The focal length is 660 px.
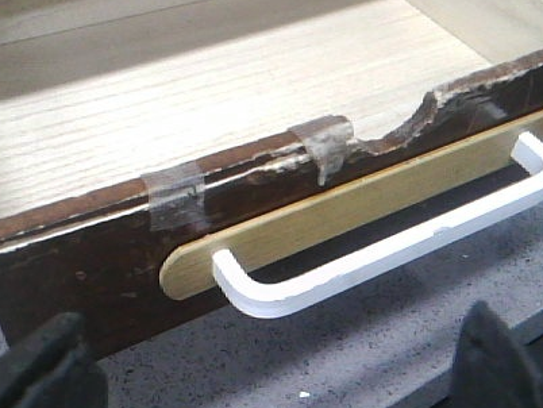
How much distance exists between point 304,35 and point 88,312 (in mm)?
245

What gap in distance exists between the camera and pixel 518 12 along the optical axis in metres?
0.375

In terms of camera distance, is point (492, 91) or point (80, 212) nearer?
point (80, 212)

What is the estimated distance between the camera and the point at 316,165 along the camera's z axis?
244mm

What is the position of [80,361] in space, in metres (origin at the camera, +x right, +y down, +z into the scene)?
(-0.029, 0.024, 0.100)

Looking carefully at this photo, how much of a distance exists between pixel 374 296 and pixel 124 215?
0.243 metres

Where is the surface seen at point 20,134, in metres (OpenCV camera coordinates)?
(-0.127, -0.035, 0.339)

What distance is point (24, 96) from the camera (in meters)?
0.363

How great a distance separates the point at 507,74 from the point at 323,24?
177mm

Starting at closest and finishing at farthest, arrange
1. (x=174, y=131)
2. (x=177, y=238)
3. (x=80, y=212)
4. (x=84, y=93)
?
(x=80, y=212) < (x=177, y=238) < (x=174, y=131) < (x=84, y=93)

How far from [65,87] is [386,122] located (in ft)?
0.582

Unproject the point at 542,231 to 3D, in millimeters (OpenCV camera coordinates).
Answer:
(189, 19, 462)

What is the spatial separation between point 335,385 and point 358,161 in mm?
169

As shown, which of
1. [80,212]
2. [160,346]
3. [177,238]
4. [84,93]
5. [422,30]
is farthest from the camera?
[422,30]

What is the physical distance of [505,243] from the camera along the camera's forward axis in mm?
455

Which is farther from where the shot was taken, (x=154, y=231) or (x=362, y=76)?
(x=362, y=76)

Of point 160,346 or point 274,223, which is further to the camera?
point 160,346

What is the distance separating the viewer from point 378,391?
1.224ft

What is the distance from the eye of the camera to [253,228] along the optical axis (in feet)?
0.800

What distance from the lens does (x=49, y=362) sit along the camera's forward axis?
9.4cm

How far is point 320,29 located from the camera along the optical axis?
1.382 feet

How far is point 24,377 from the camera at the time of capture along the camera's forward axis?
0.088m

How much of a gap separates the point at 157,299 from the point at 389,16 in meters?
0.271
